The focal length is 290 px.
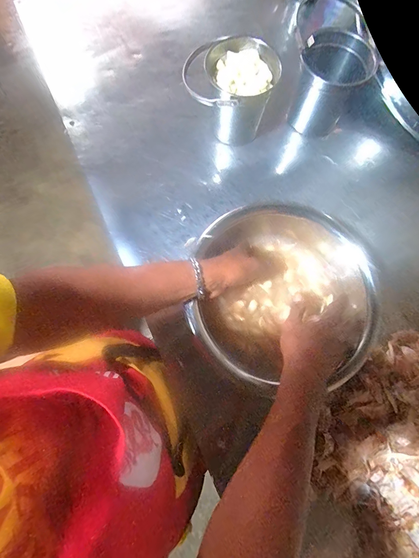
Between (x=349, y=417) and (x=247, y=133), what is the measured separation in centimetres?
56.0

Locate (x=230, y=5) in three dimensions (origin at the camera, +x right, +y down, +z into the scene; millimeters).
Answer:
(52, -682, 718)

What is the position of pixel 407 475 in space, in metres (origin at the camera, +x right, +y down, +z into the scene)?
(0.288, 0.287, 0.420)

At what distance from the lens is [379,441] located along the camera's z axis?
1.442 feet

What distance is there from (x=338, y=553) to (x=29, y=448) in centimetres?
48.3

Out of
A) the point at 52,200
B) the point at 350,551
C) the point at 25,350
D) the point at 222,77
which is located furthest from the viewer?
the point at 52,200

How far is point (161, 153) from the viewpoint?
605 millimetres

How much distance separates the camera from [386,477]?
42.7 centimetres

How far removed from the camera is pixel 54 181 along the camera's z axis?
56.64 inches

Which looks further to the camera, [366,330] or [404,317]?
[404,317]

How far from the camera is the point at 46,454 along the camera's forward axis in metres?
0.191

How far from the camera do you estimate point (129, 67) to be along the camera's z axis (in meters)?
0.663

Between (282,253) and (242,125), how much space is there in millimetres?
283

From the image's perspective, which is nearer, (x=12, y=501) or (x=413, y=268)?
(x=12, y=501)

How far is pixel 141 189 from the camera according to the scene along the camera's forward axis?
0.574 metres

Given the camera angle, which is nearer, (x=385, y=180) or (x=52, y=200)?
(x=385, y=180)

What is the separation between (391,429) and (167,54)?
862 mm

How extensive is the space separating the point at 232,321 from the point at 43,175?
1412 mm

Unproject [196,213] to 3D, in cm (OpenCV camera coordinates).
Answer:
(-2.7, -12.9, 57.1)

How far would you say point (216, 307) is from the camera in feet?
1.566

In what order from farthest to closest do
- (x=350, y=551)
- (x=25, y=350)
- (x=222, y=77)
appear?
(x=222, y=77) → (x=350, y=551) → (x=25, y=350)

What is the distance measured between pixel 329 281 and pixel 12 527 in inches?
19.06

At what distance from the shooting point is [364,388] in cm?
46.6
